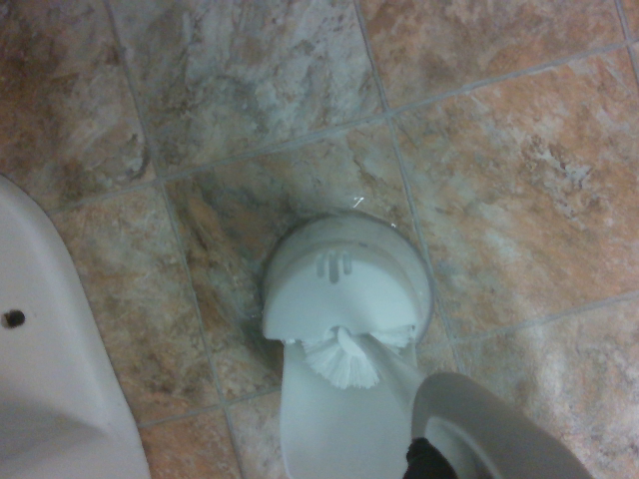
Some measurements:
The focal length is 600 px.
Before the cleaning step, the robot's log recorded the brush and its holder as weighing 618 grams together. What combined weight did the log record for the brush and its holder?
618 grams
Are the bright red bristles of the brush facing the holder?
The bristles are white, not red
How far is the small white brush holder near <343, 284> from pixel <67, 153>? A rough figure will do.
About 31 cm.
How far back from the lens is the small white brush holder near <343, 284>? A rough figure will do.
About 33 cm.
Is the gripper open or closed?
It can't be told from this photo, because the jaws aren't clearly visible.
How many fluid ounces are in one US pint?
16 US fluid ounces
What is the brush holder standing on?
The tiled floor
